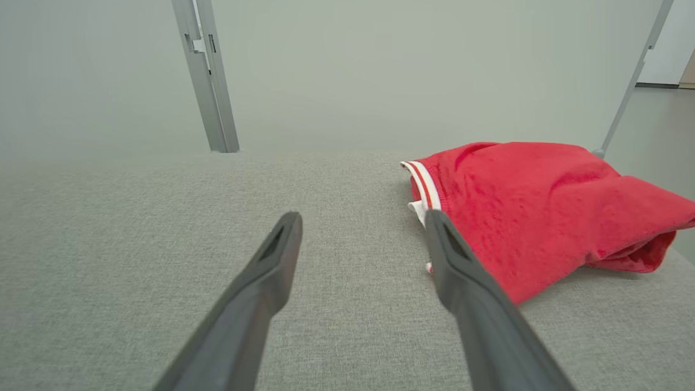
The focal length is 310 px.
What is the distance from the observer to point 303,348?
0.651ft

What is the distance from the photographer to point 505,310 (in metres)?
0.067

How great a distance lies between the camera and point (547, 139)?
31.12 inches

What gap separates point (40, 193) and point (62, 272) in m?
0.178

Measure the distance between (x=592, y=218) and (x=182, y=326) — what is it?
32.0cm

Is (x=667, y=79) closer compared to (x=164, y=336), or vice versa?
(x=164, y=336)

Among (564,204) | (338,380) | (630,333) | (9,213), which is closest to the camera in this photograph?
(338,380)

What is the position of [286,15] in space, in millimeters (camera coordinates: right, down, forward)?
(-123, -364, 620)

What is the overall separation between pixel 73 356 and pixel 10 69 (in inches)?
33.15

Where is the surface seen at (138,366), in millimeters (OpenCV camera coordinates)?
(-130, 107, 187)

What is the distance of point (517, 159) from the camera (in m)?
0.292

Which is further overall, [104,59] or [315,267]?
[104,59]

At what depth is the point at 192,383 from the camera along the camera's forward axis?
0.056 m

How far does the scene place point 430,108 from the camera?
0.731 meters

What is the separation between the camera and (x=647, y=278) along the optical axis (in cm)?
25.4

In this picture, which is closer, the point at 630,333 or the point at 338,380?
the point at 338,380

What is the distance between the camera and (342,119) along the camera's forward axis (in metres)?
0.738

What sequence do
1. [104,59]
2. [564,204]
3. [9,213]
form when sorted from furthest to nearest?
[104,59] → [9,213] → [564,204]

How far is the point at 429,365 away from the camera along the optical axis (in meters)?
0.191

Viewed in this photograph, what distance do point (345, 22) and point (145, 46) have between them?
42.8cm

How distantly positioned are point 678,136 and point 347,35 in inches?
102.98

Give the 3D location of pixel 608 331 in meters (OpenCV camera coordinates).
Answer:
(0.187, 0.098, 0.211)

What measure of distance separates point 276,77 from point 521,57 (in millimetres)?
550
